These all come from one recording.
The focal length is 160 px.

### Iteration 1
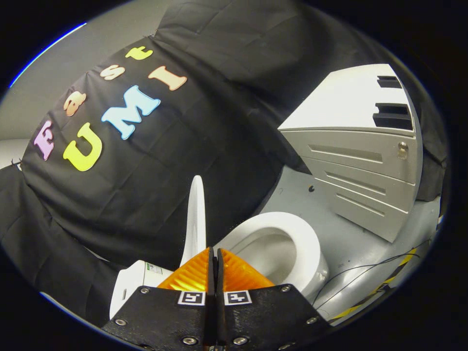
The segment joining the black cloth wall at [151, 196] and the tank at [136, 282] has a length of 68 cm.
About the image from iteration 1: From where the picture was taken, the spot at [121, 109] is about 82 cm away.
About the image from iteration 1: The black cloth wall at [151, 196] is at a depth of 91 cm.

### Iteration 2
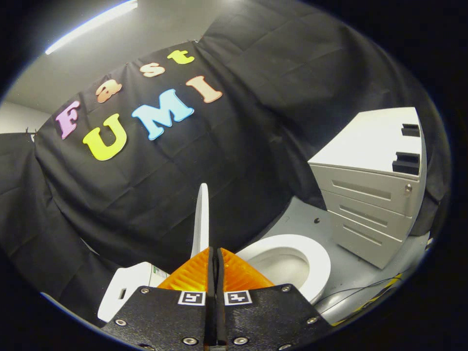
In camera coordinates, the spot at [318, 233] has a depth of 83 cm.
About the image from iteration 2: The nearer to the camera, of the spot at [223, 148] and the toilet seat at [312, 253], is the toilet seat at [312, 253].

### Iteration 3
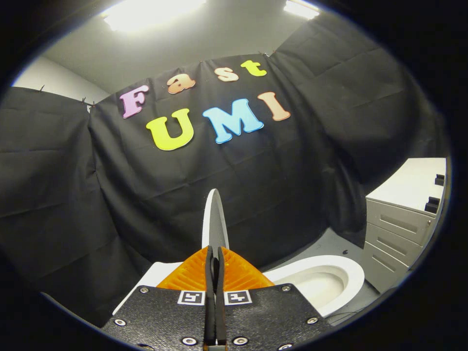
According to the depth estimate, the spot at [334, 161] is 115 cm from the camera.
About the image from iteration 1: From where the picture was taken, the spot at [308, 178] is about 103 cm away.

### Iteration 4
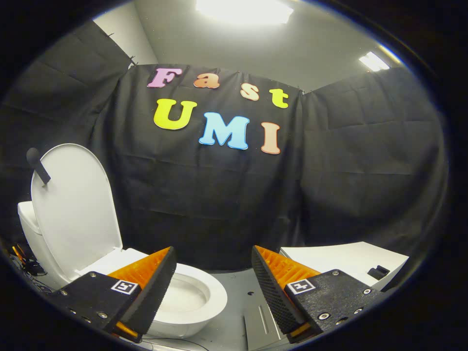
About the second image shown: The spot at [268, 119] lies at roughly 119 cm from the camera.
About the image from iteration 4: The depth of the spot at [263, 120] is 131 cm.
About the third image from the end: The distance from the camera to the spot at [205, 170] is 105 cm.
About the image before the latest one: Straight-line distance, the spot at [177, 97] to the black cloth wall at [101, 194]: 104 cm.
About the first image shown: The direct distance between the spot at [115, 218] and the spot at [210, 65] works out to 145 cm.
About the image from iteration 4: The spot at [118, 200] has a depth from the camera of 90 cm.
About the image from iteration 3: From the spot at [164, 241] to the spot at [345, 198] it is 144 cm.
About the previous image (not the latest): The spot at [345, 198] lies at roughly 109 cm from the camera.
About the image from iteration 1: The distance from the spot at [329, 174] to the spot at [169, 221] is 95 cm.
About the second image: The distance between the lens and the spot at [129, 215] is 83 cm.
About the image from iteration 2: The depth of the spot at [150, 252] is 85 cm.
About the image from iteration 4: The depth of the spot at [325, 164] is 114 cm.
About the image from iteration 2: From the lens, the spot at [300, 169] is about 123 cm away.
